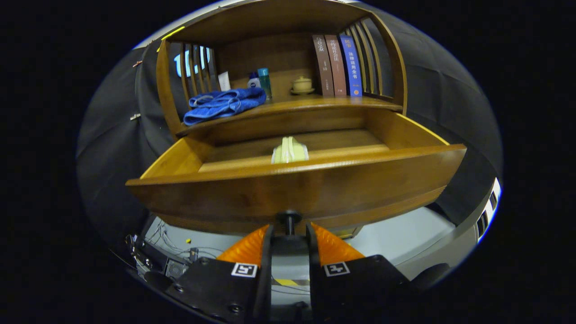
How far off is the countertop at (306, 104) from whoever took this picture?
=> 271 millimetres
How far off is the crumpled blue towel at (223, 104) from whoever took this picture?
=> 271 millimetres
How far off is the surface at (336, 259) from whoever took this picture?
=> 74 millimetres
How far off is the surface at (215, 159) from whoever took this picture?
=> 352 millimetres
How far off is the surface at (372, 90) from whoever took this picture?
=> 333 millimetres
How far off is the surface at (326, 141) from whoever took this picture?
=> 350 millimetres
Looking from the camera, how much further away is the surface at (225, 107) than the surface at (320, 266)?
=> 196 millimetres
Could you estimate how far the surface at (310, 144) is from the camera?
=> 347 millimetres
